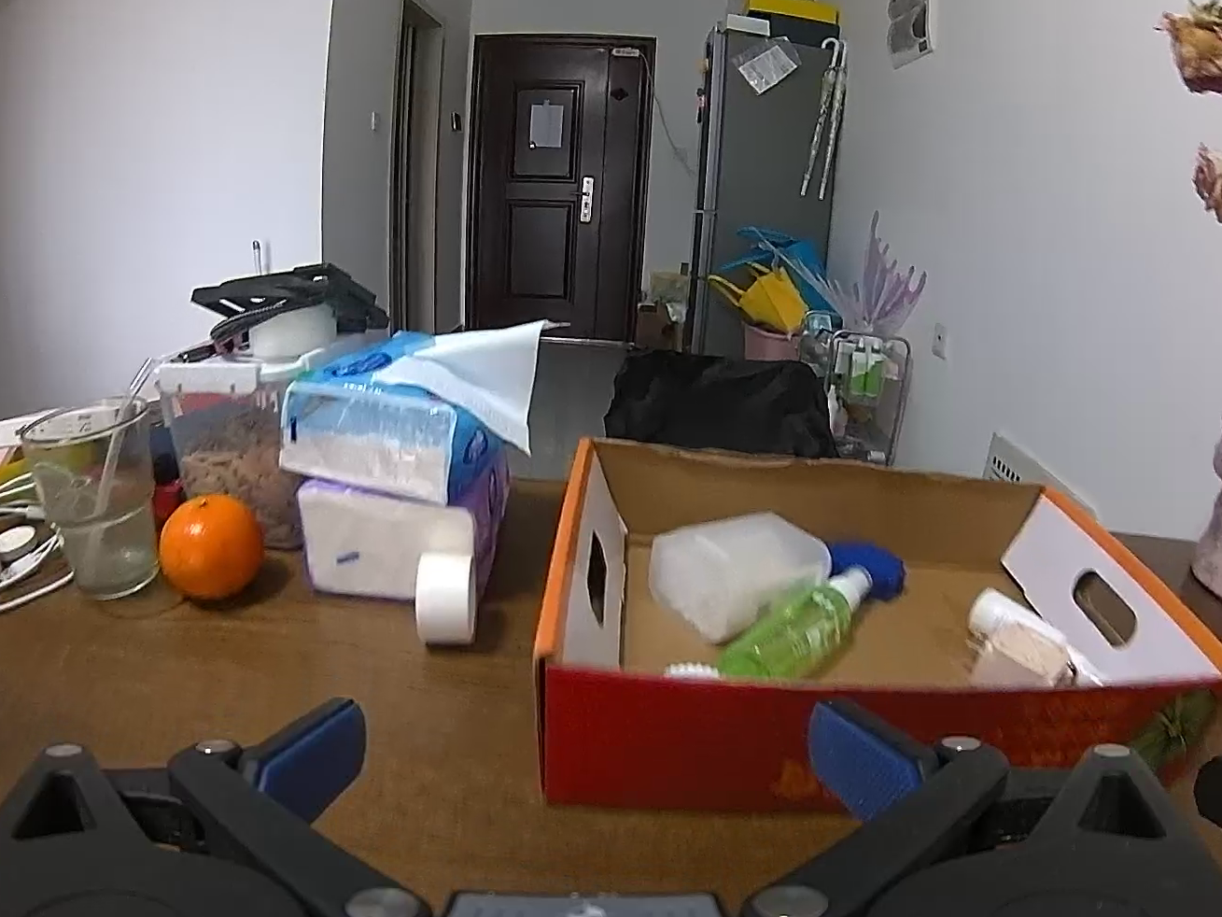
If you set the white container seen at (720, 572) next to the small white roll seen at (444, 577) on a table, which would be smaller?
(A) the small white roll
(B) the white container
Answer:
A
From the camera's view, to reach the green bottle seen at (803, 632), which way must the food container seen at (221, 404) travel horizontally?
(A) right
(B) left
Answer:
A
relative to the camera, is the food container seen at (221, 404) farther or closer than the red cardboard box seen at (626, 737)?
(A) farther
(B) closer
Answer:
A
With the camera as the reference point, is the red cardboard box seen at (626, 737) farther or closer than the white container seen at (720, 572)?
(A) farther
(B) closer
Answer:
B
Toward the white container seen at (720, 572): must the food container seen at (221, 404) shift left or right in the frame?
(A) left
(B) right
Answer:
B
